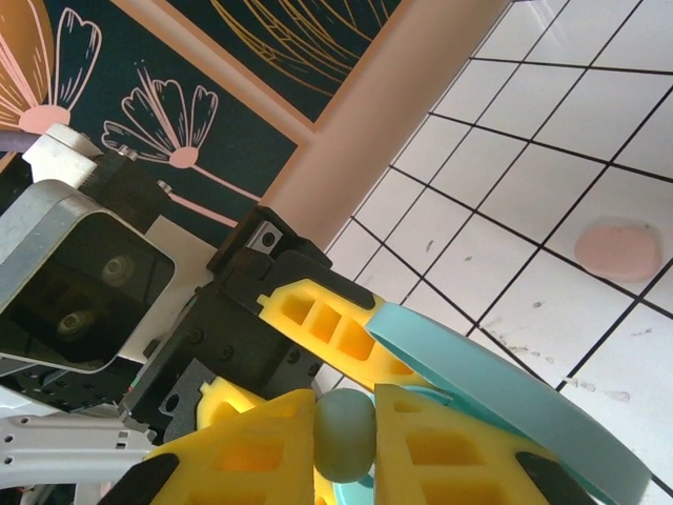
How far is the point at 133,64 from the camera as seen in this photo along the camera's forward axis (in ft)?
1.759

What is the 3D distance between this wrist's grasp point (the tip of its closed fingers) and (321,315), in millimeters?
45

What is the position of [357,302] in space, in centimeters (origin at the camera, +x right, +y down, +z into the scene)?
(0.6, 1.4, 12.5)

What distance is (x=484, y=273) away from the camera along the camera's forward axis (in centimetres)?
44.2

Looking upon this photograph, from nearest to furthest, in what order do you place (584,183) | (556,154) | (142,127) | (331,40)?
(584,183), (556,154), (142,127), (331,40)

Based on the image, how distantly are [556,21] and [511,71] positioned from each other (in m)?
0.077

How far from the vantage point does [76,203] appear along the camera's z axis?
11.6cm

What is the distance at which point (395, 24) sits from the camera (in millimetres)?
645

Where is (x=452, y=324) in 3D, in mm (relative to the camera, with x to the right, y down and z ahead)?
(124, 72, 443)

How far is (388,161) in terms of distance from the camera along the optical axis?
2.176 feet

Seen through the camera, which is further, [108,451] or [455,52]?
[455,52]

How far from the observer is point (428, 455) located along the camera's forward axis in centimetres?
7.1

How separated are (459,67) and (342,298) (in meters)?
0.622

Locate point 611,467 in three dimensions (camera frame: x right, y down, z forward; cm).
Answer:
(4.9, 3.7, 7.3)

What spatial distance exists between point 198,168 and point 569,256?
0.504m

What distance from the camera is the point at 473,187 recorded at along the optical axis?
0.507 metres

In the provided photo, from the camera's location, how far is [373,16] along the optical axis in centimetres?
63.0

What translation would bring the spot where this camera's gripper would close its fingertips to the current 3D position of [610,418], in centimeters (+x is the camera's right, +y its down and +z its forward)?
(20.2, 8.6, 21.3)

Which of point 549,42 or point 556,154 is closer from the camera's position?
point 556,154

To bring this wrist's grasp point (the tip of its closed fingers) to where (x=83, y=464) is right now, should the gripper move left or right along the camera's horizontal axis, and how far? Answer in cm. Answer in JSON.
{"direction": "left", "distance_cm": 22.8}

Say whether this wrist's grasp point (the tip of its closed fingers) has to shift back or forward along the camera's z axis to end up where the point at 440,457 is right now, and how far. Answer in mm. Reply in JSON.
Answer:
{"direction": "back", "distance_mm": 22}

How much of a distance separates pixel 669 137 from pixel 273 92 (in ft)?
1.593

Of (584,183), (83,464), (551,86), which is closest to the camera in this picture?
(83,464)

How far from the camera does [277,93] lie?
622mm

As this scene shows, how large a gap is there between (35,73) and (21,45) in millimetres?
30

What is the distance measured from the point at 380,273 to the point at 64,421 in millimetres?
382

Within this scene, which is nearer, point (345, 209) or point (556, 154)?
point (556, 154)
